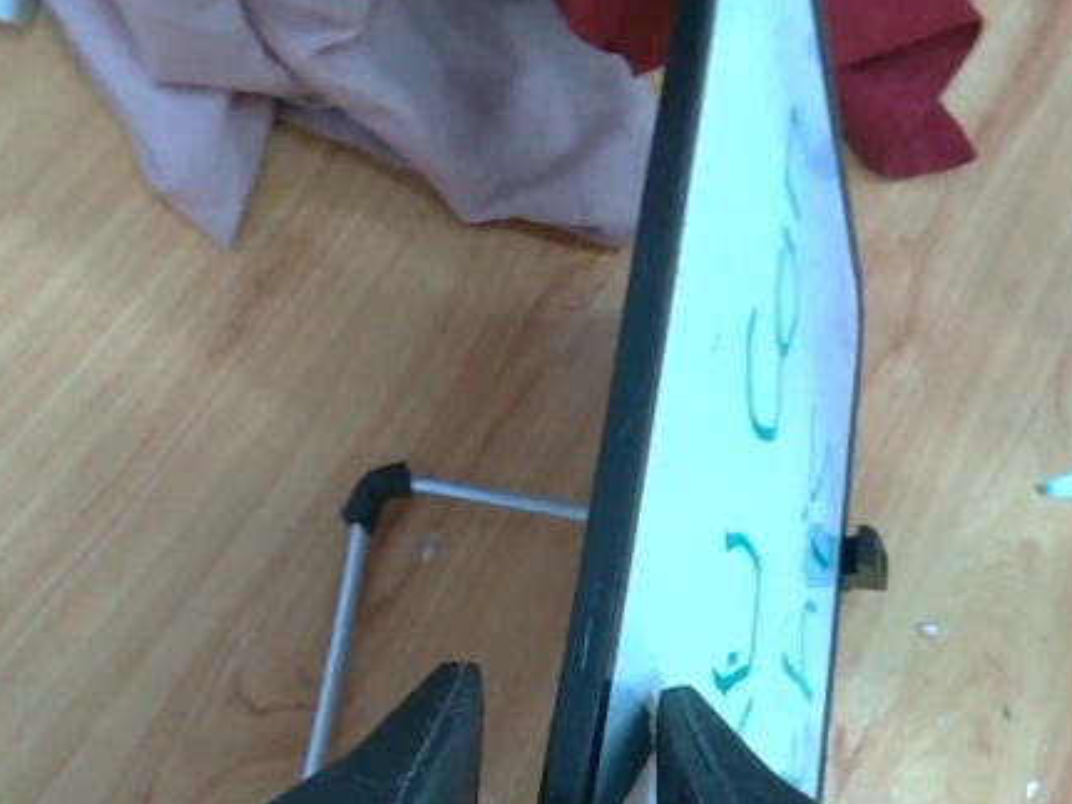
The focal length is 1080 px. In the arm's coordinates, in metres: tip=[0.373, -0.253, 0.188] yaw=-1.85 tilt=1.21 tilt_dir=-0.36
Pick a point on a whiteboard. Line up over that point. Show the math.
Whiteboard: at (722, 479)
Going straight down, the gripper lands at: (563, 697)
Gap right in the image: about 0.026 m
Gap up in the image: about 0.039 m
Image right, in the arm's axes = (cos(yaw), sin(yaw)) = (cos(-1.85), sin(-1.85)) = (-0.276, -0.961)
Image up, in the arm's axes = (-sin(yaw), cos(yaw)) = (0.961, -0.276)
Move = gap right * image right + gap up * image up = 0.026 * (-0.276, -0.961) + 0.039 * (0.961, -0.276) = (0.030, -0.036) m
Target = tip + move = (0.373, -0.253) + (0.030, -0.036) = (0.403, -0.289) m
Length of the move = sqrt(0.030^2 + (-0.036)^2) = 0.047 m
Already lined up (within 0.02 m)? 0.047 >= 0.02, so no
